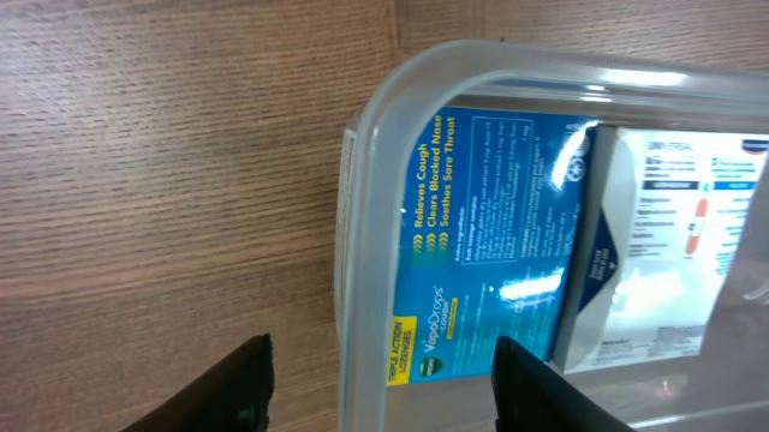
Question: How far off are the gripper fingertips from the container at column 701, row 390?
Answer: 11.4 in

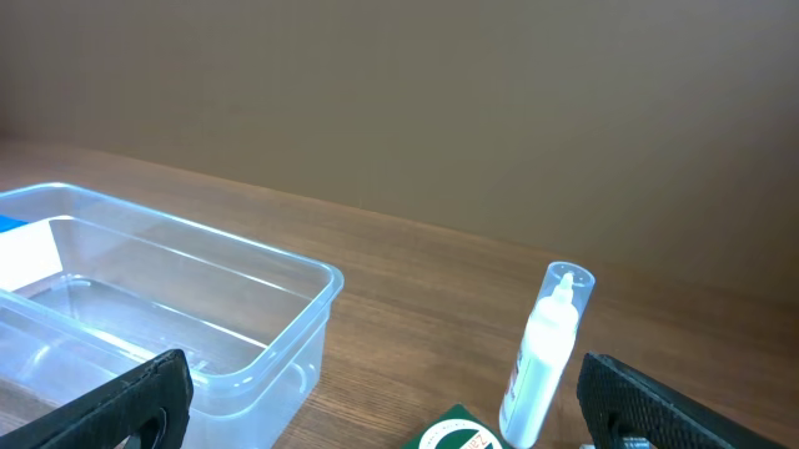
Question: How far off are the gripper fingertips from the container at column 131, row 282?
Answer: 15.8 in

